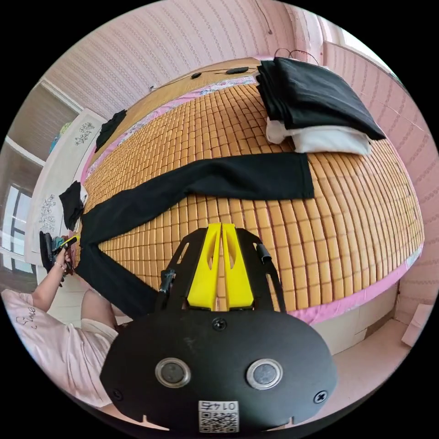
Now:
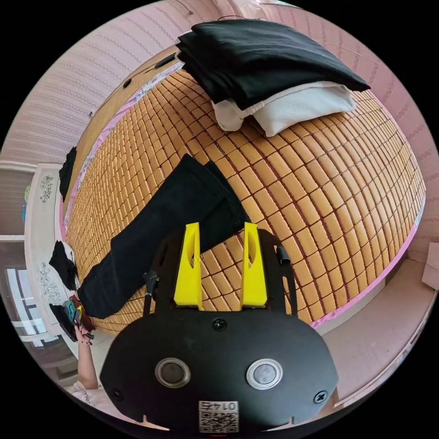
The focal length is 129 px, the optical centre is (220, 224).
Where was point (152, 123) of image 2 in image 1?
[213, 117]
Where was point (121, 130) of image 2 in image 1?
[182, 112]
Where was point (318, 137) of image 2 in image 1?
[333, 166]
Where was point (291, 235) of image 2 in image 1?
[296, 224]
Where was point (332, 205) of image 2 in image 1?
[332, 213]
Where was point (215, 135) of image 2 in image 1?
[261, 142]
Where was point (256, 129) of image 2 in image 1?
[290, 146]
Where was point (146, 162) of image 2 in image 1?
[199, 142]
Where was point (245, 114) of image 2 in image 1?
[287, 134]
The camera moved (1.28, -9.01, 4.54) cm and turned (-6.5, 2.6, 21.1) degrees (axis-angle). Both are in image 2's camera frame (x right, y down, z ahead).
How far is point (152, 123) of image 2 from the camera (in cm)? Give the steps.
In image 1: (213, 117)
Lens distortion: too large to triangulate
Estimated depth ≈ 26.9 cm
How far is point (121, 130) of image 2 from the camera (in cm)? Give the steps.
In image 1: (182, 112)
Lens distortion: too large to triangulate
Estimated depth ≈ 32.8 cm
